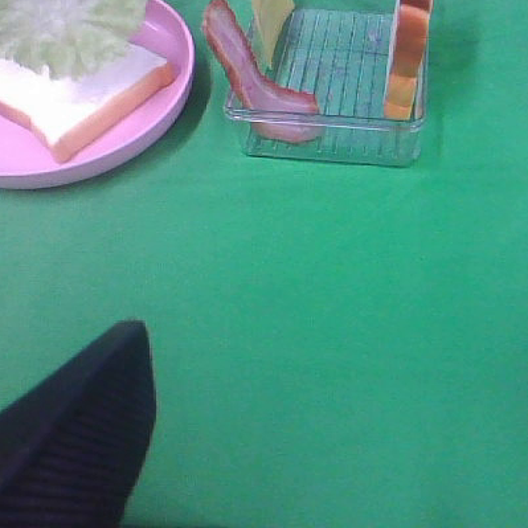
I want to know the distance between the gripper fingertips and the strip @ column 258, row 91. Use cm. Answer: About 35.3cm.
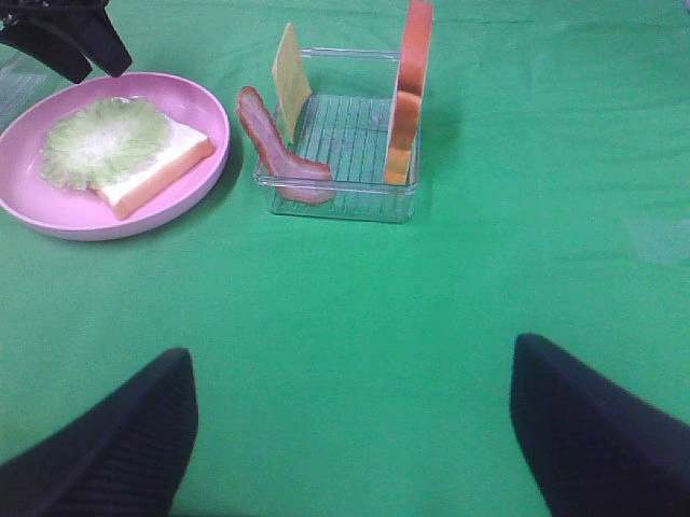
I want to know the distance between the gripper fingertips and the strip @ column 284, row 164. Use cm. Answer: About 35.2cm.
